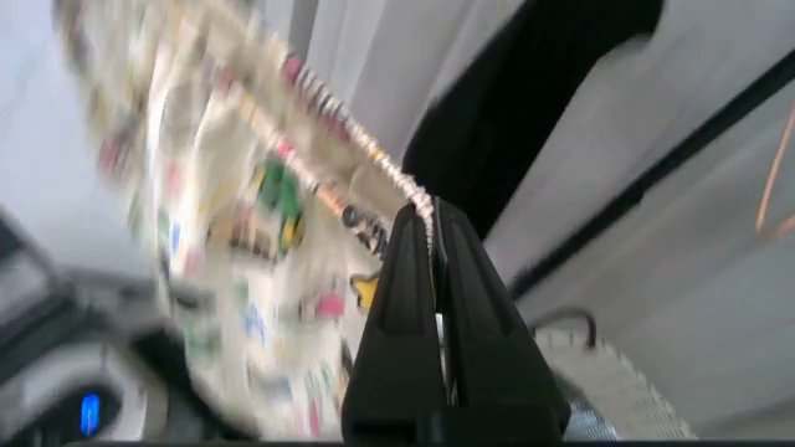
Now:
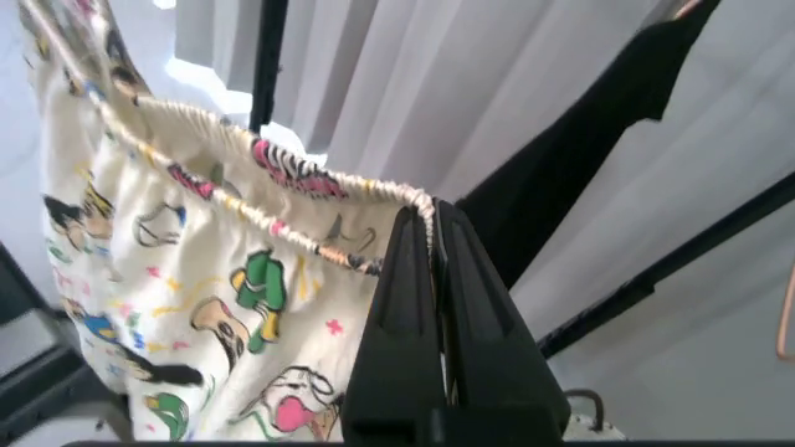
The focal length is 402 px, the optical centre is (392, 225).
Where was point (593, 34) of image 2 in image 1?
out of view
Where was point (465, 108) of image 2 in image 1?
[448, 37]
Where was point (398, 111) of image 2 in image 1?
[379, 46]
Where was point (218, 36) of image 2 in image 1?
out of view
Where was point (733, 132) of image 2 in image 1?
[725, 37]
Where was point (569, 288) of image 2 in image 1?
[561, 217]
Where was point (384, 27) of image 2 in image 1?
out of view
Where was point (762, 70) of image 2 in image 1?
out of view
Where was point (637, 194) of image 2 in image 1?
[627, 113]
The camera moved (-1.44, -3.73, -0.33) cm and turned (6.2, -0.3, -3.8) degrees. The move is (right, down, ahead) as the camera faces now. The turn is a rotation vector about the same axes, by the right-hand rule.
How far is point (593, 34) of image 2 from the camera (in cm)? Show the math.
In image 1: out of view, so can't triangulate
Depth ≈ 65.4 cm
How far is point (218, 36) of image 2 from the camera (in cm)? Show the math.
In image 1: out of view, so can't triangulate
Depth ≈ 131.3 cm
